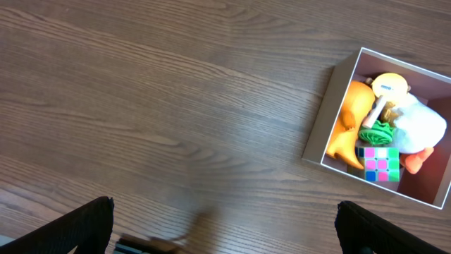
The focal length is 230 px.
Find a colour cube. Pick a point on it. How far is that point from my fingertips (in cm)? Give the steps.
Where the fingertips would meet: pixel (224, 208), depth ≈ 9.5 cm
Colour cube: pixel (378, 158), depth ≈ 37.0 cm
Ahead = object depth − fingertip depth = 37.0 − 9.5 = 27.5 cm
Right of the fingertips ≈ 24.8 cm
Down from the fingertips ≈ 1.6 cm
Distance = √(ahead² + right² + down²) = √(27.5² + 24.8² + 1.6²) = 37.1 cm
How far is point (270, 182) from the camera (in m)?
0.432
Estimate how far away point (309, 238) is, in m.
0.426
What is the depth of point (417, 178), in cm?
38.9
